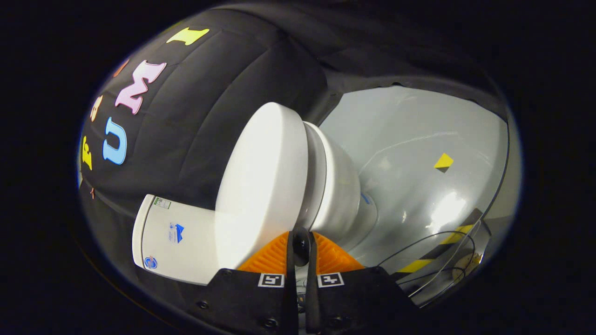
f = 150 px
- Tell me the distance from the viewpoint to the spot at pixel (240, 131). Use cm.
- Around 70.4 centimeters.
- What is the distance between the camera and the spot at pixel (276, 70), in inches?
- Estimated at 23.5 inches.
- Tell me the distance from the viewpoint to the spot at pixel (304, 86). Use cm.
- Maybe 71.3 centimeters.
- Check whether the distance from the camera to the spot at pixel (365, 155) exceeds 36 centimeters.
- Yes
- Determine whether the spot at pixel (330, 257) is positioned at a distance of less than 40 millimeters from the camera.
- No
